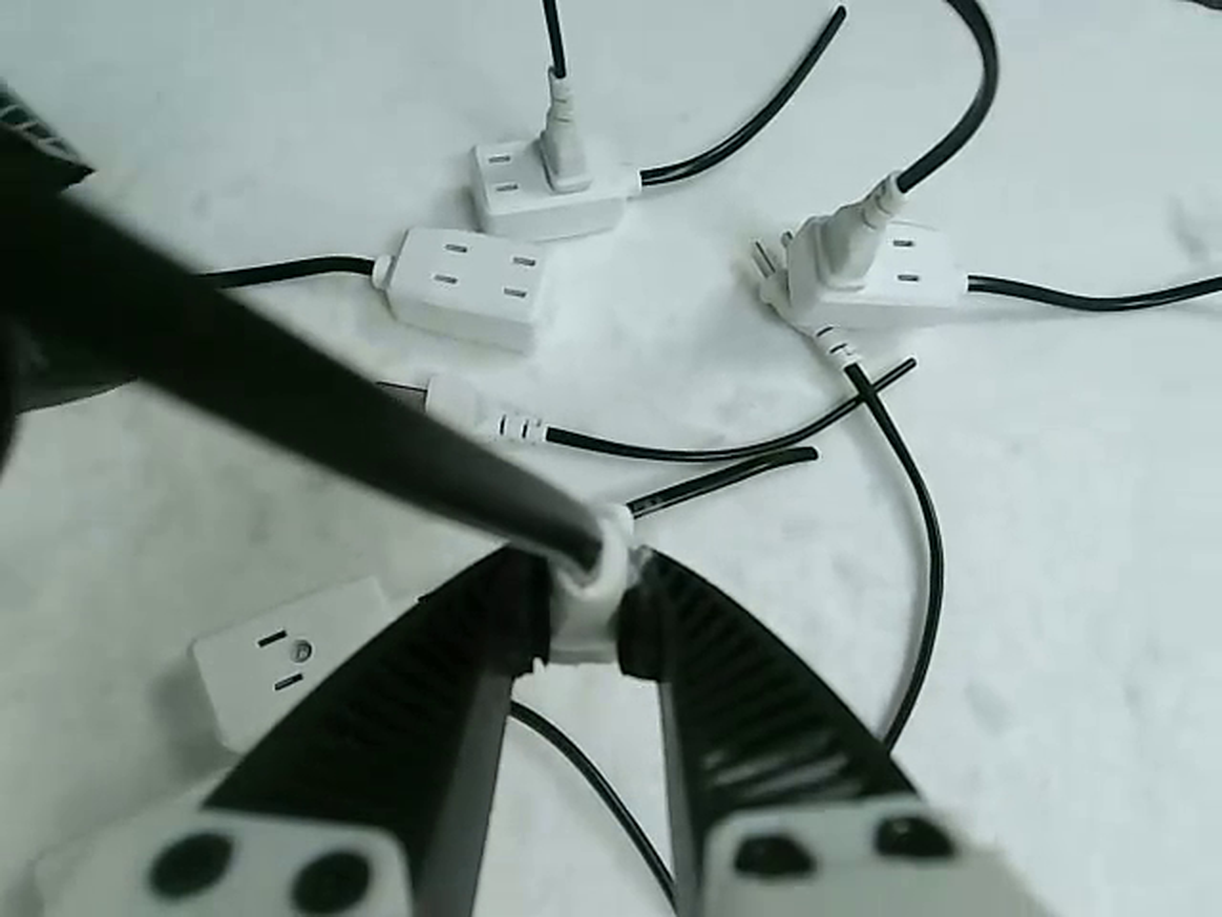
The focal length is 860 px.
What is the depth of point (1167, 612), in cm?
26.3
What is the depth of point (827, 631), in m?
0.252
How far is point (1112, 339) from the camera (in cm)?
30.1
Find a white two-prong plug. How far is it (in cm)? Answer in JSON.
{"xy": [860, 268], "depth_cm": 25.2}
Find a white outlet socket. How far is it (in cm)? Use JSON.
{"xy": [260, 663], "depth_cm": 21.3}
